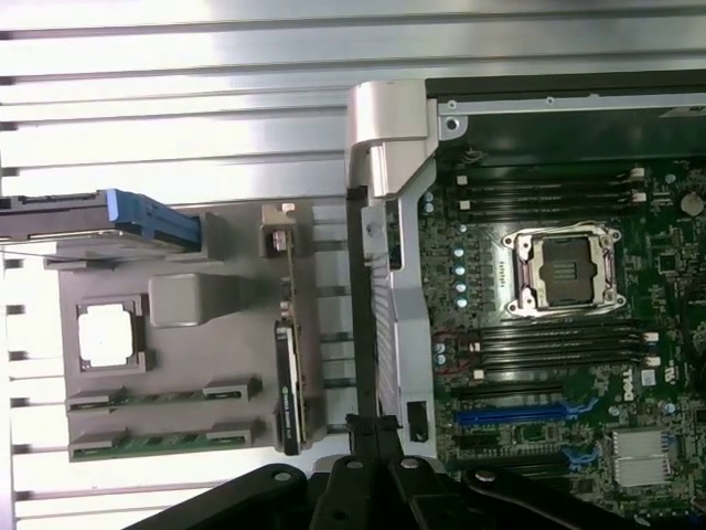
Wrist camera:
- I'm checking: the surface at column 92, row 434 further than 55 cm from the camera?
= no
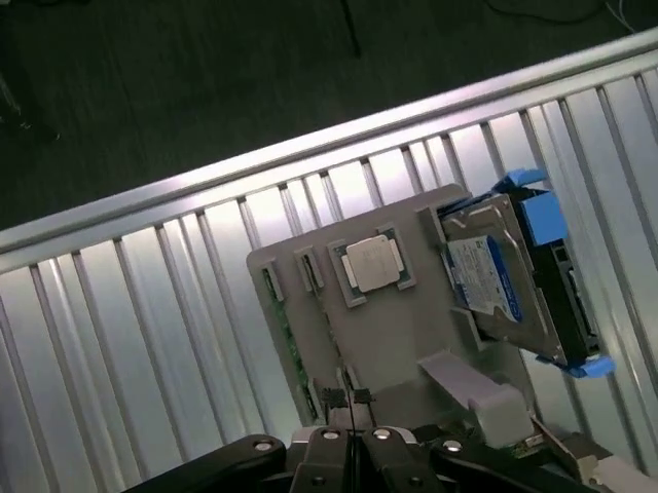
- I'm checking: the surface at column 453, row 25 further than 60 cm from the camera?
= yes
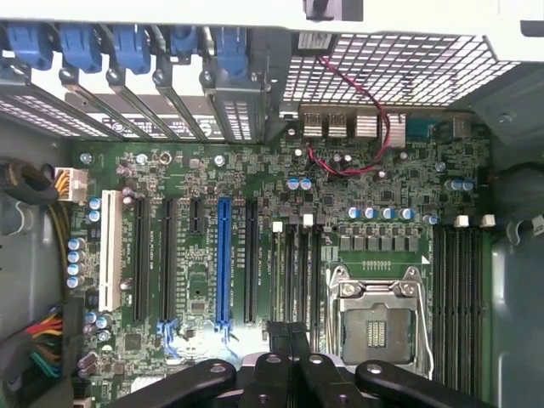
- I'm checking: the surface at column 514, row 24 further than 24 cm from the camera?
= no
